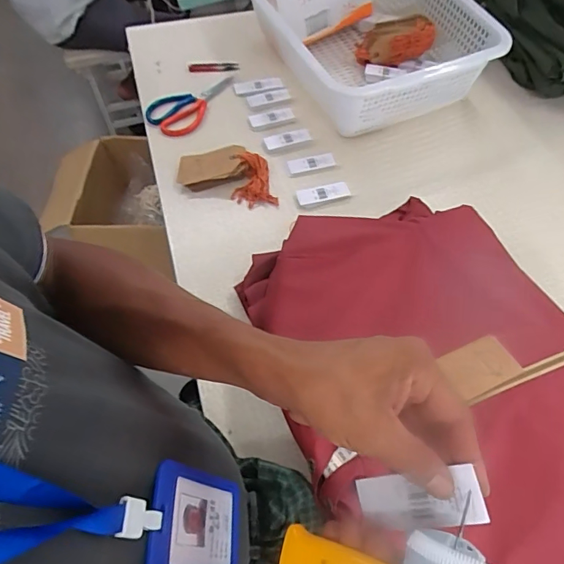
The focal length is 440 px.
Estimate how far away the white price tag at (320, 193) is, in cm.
74.5
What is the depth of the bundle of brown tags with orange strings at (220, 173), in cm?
74.3
